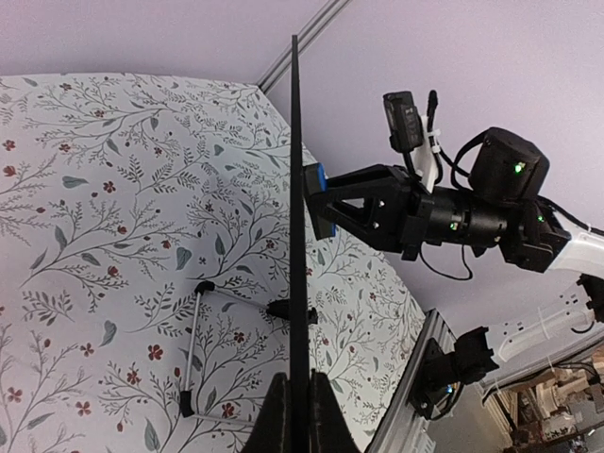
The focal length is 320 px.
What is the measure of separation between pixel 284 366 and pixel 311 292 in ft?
0.450

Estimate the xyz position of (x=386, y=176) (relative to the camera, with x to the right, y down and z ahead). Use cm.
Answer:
(8.6, -4.4, 30.6)

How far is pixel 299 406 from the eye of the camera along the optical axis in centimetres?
7.7

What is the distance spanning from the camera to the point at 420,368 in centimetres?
54.5

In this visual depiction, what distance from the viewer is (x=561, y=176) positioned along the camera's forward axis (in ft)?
1.664

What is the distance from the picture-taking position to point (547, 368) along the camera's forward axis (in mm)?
577

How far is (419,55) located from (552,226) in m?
0.488

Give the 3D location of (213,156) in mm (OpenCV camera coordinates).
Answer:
(-138, -107, 503)

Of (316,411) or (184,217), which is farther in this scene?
(184,217)

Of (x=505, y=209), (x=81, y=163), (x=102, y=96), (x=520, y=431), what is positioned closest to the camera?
(x=505, y=209)

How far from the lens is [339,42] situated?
68.3 cm

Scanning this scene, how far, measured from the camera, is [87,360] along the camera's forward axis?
0.741 feet

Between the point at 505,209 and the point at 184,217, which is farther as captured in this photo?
the point at 184,217

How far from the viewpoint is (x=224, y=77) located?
0.696 meters

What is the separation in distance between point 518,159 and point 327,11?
24.68 inches

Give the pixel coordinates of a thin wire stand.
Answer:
(192,350)

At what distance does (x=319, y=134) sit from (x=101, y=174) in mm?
545

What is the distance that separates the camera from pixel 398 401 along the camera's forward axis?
45.9 cm
